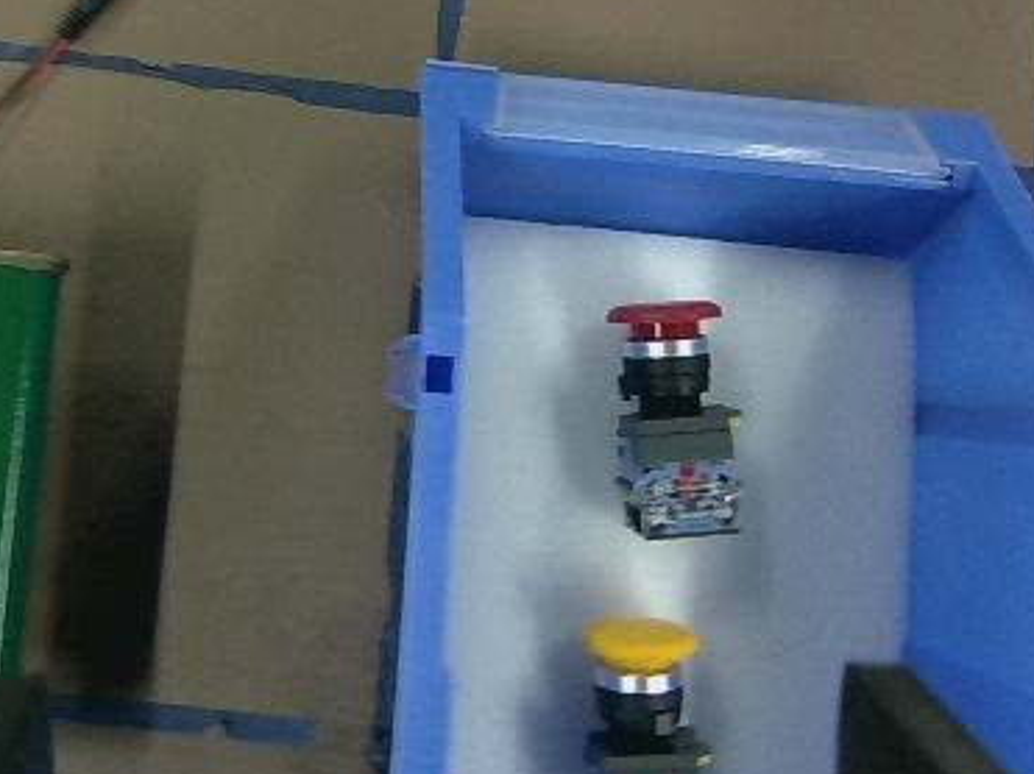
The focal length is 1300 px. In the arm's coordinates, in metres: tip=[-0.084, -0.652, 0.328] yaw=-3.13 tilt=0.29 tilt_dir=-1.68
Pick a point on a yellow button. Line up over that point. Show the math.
Yellow button: at (625, 644)
Spot straight below the gripper: (350, 539)
Error right in the image ≈ 0.088 m
Error up in the image ≈ -0.032 m
Image right, in the arm's axes = (cos(yaw), sin(yaw)) = (cos(-3.13), sin(-3.13)) = (-1.000, -0.012)
Image up, in the arm's axes = (-sin(yaw), cos(yaw)) = (0.012, -1.000)
Move = error right · image right + error up · image up = 0.088 · (-1.000, -0.012) + (-0.032) · (0.012, -1.000) = (-0.088, 0.031) m
Goal = tip + move = (-0.084, -0.652) + (-0.088, 0.031) = (-0.172, -0.621) m
Distance to move = √((-0.088)² + 0.031²) = 0.093 m
Lined up already (within 0.02 m)? 0.093 ≥ 0.02, so no
